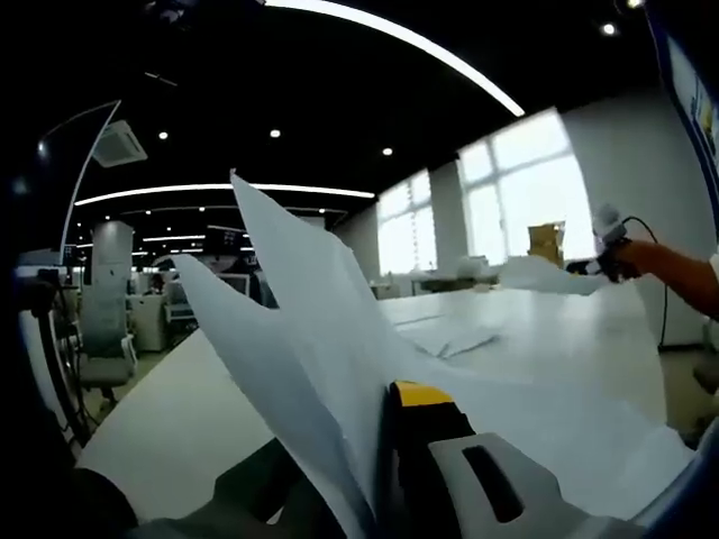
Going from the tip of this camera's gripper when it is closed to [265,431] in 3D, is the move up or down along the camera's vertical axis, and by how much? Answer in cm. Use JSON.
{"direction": "down", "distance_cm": 8.3}

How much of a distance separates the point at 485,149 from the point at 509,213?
3.253 feet

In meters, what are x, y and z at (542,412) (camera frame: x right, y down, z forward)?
(0.135, 0.121, 0.139)

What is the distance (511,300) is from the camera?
84.3 cm

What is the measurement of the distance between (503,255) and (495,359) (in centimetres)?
272.5

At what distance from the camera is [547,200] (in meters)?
2.085

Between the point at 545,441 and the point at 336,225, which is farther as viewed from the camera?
the point at 336,225

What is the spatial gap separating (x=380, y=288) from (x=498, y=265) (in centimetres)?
179.7

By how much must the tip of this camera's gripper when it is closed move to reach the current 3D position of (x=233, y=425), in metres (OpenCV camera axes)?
(-0.127, 0.085, 0.018)

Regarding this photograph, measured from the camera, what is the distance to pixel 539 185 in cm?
214.5

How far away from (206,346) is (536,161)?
3.132 metres

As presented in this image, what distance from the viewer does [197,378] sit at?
0.215m

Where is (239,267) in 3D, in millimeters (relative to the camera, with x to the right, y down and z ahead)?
(-1529, -25, 2225)

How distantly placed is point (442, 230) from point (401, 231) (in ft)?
3.626

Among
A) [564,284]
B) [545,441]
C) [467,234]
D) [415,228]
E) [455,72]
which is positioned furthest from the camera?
[415,228]

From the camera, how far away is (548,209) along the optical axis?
2.086 metres

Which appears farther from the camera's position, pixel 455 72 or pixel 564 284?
pixel 455 72

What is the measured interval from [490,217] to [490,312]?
2536 millimetres

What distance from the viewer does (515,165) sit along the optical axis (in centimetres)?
239.2

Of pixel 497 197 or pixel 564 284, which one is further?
pixel 497 197

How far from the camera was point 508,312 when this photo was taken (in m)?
0.602

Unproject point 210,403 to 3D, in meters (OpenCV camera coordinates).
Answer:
(-0.177, 0.138, 0.167)

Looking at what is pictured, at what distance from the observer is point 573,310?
0.479m

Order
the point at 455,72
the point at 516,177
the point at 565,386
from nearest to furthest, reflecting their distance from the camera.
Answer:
the point at 565,386, the point at 455,72, the point at 516,177

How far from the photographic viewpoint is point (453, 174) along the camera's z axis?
3.220 m

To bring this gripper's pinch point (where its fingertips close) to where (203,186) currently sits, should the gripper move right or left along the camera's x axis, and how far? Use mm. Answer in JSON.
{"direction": "left", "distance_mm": 3016}

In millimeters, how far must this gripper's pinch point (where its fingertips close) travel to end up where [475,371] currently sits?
195
